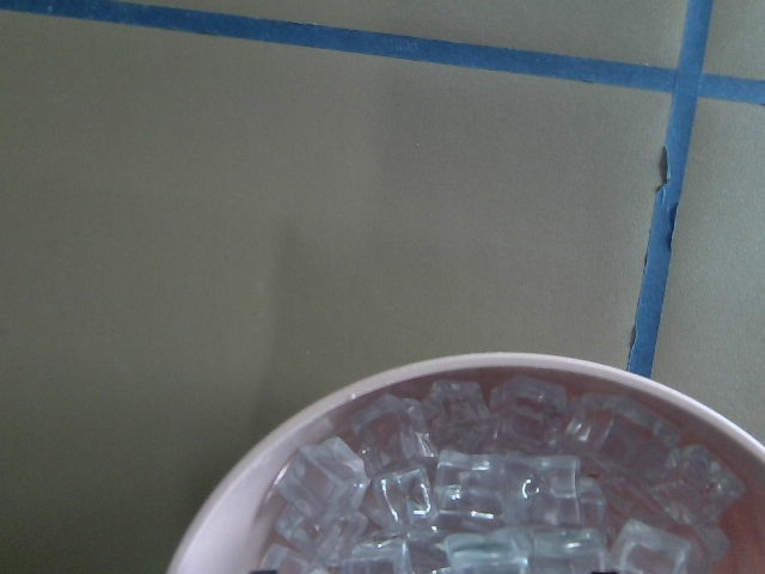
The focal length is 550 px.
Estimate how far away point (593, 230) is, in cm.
23.9
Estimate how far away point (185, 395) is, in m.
0.26
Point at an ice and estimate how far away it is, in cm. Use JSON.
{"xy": [325, 481], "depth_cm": 19.2}
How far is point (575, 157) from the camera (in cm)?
23.9
